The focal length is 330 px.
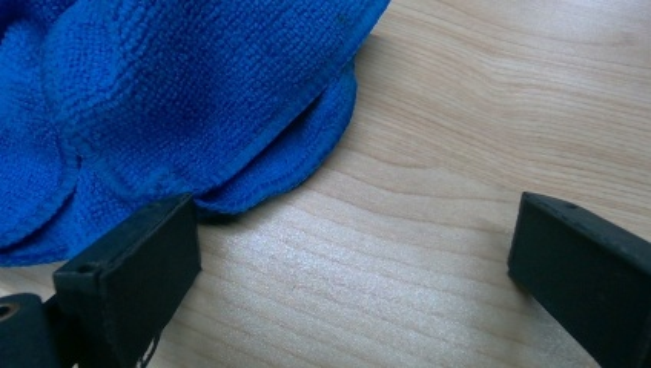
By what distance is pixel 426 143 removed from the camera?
0.117m

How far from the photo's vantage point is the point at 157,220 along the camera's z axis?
2.77 inches

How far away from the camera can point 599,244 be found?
0.197 feet

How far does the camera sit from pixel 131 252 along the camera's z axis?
0.198 ft

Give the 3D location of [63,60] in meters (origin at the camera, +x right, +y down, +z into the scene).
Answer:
(-0.066, -0.031, 0.083)

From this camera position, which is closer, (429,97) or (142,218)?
(142,218)

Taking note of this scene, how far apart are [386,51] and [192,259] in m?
0.108

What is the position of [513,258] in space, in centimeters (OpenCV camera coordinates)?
(5.4, 2.1, 9.4)

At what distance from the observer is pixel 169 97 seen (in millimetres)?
90

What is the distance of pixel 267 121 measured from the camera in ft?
0.337

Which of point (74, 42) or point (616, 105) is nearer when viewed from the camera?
point (74, 42)

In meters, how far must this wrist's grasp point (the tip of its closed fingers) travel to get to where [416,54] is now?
0.070

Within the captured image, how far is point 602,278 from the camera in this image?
6.0cm

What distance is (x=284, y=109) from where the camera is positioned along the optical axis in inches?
4.08

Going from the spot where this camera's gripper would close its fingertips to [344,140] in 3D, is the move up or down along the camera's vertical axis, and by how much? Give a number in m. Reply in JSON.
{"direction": "up", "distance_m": 0.022}

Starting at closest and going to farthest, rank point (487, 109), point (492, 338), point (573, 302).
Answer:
1. point (573, 302)
2. point (492, 338)
3. point (487, 109)

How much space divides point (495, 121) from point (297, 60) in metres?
0.075

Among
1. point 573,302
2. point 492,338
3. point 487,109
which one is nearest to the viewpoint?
point 573,302

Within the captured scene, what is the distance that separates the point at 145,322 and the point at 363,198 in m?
0.068

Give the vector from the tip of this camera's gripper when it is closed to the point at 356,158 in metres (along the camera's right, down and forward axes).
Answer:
(0.002, -0.015, 0.002)

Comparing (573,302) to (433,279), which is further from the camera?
(433,279)

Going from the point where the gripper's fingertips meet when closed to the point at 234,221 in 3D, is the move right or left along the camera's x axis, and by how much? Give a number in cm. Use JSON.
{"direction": "left", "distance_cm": 3.7}

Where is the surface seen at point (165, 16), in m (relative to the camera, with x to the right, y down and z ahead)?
(-0.039, -0.041, 0.081)

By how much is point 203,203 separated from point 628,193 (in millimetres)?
136

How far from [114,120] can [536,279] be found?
4.36 inches

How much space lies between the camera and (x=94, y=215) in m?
0.086

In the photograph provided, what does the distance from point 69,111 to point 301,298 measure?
0.253ft
